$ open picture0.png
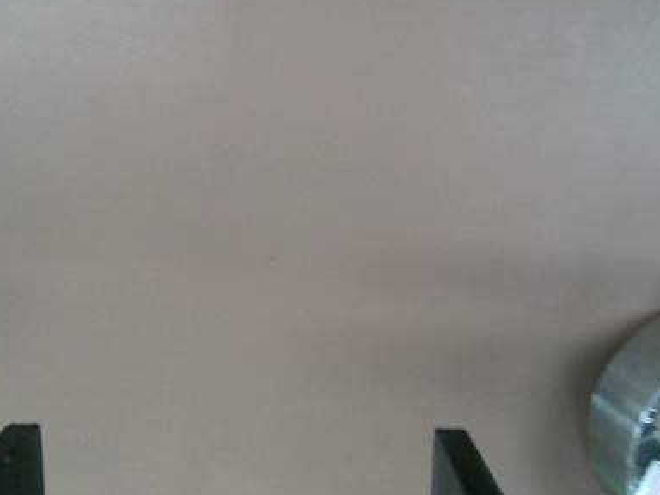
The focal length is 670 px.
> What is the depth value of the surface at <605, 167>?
approx. 58.9 centimeters
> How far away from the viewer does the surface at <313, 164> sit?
approx. 56.8 centimeters
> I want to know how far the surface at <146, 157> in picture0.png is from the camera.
approx. 55.5 centimeters
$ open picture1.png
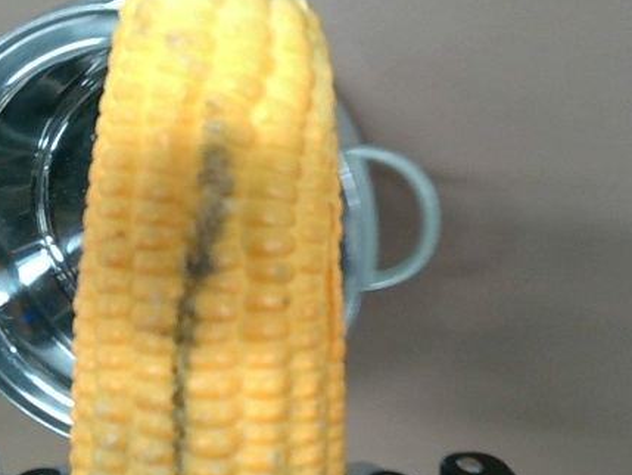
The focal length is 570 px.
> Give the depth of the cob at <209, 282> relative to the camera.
approx. 8.9 centimeters
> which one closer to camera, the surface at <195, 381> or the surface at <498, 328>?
the surface at <195, 381>
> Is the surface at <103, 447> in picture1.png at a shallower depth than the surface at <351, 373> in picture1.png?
yes
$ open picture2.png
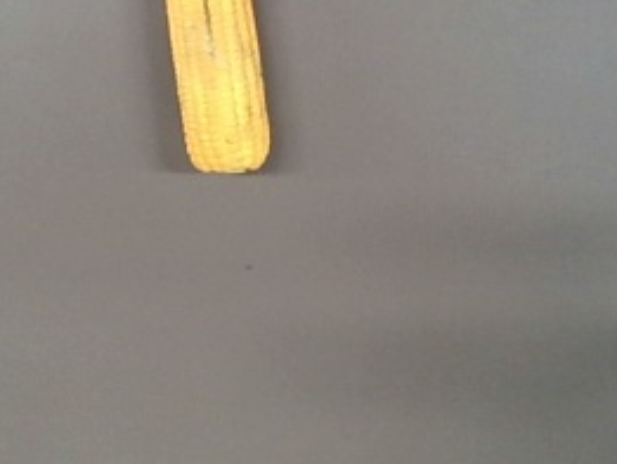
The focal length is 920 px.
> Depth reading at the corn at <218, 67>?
approx. 48.7 centimeters
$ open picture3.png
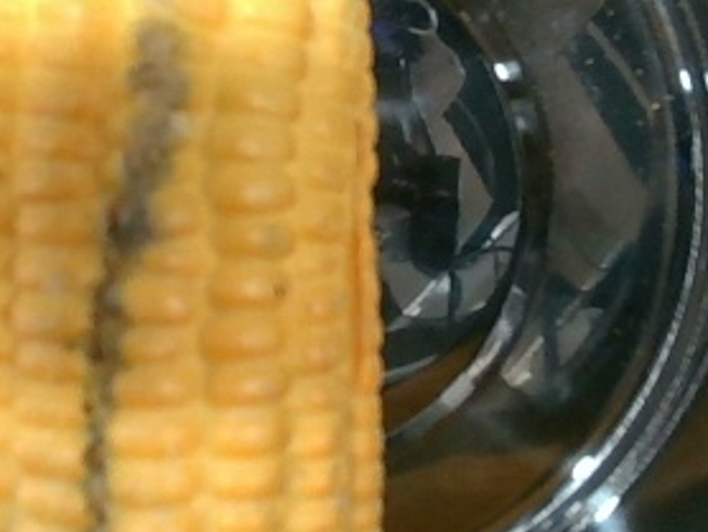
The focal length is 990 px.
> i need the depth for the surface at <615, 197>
approx. 21.0 centimeters
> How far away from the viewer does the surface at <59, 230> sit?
approx. 8.5 centimeters
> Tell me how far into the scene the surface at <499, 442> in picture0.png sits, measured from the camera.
approx. 64.2 centimeters
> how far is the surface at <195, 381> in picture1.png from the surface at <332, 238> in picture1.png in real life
approx. 3.3 centimeters
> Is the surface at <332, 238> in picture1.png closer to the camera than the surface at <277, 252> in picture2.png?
yes
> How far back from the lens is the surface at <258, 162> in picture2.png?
approx. 51.0 centimeters
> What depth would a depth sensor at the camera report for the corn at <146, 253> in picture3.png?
approx. 8.7 centimeters
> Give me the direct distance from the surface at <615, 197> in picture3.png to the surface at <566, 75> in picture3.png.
approx. 2.7 centimeters
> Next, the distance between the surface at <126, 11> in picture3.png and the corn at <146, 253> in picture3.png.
approx. 2.2 centimeters
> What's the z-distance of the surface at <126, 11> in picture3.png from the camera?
approx. 8.5 centimeters
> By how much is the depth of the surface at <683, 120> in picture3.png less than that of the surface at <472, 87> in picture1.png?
17.6 centimeters
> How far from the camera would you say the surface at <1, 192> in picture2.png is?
approx. 54.1 centimeters
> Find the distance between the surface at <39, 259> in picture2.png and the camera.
approx. 55.3 centimeters
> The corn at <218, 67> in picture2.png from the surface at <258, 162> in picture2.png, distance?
approx. 5.8 centimeters
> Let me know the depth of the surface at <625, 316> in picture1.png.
approx. 40.8 centimeters
